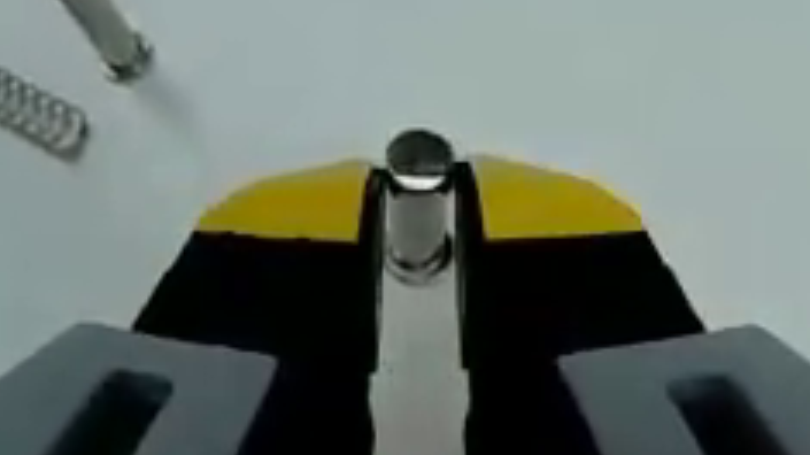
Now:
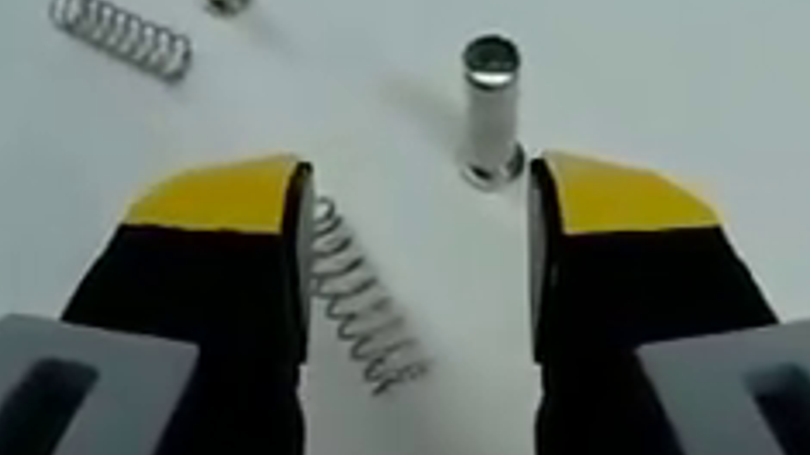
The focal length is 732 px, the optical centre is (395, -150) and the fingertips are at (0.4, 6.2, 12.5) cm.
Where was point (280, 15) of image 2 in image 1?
[187, 77]
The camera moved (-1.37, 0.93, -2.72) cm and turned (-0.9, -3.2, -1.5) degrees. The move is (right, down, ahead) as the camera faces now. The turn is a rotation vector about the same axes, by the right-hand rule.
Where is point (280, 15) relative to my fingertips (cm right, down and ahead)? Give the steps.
Same point in image 1: (187, 77)
Lens distortion: too large to triangulate
Depth by eye ≈ 22.1 cm
Right of the camera ≈ -3.6 cm
Down from the camera ≈ 5.1 cm
From the fingertips = (right, down, depth) - fingertips = (-3.6, 5.1, 22.1) - (0.4, 6.2, 12.5) = (-4.0, -1.1, 9.6) cm
Is that point where the fingertips would close? no
